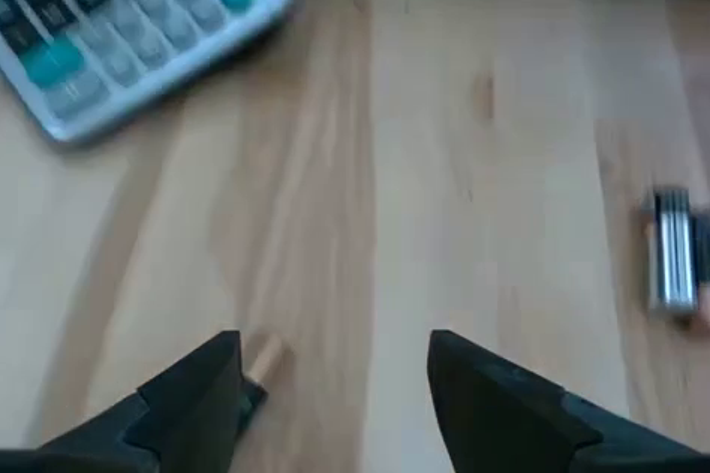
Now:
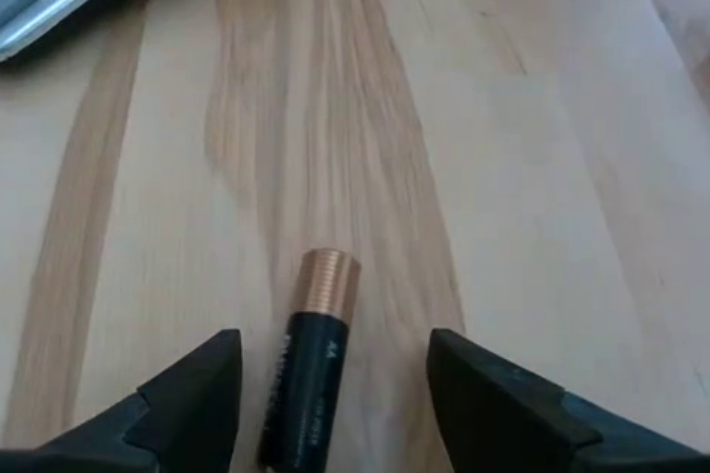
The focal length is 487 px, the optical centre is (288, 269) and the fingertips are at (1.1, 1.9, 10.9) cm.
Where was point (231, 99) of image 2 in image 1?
[236, 189]
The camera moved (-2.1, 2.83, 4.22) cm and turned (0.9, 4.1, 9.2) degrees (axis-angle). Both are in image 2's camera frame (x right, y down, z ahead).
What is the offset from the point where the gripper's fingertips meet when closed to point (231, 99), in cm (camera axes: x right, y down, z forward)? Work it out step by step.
Match in image 1: (236, 189)
Lens distortion: small
With the camera's turn undone = (236, 189) rotated by (-0.9, -4.1, -9.2) degrees = (189, 208)
Disparity in y = 208 - 99 = 109 px
Pixels from centre = 208 - 269 = -61 px
Depth = (focal length · move down - pixels from centre · move ahead) / disparity = (487 · 2.83 - (-61) · 4.22) / 109 = (1378.21 - (-257.42)) / 109 = 1635.63 / 109 = 15.0 cm
Right of the camera = (x - centre x) · depth / focal length = (231 - 288) · 15.0 / 487 = -1.8 cm
Down from the camera = (y - centre y) · depth / focal length = (99 - 269) · 15.0 / 487 = -5.2 cm
Offset = (right, down, depth) - fingertips = (-1.8, -5.2, 15.0) - (1.1, 1.9, 10.9) = (-2.9, -7.1, 4.1) cm
Is that point where the fingertips would close? no
